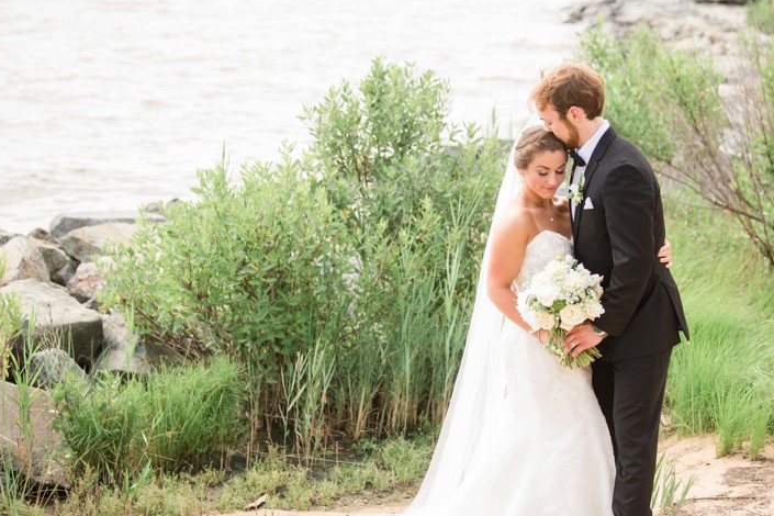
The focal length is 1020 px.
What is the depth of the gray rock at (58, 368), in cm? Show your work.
Edges: (27, 375), (88, 375)
Actual size ≈ 39.7 cm
Size in the image = 88 - 27 = 61 px
Depth = focal length · actual size / size in the image = 1020 · 39.7 / 61 = 663.8 cm
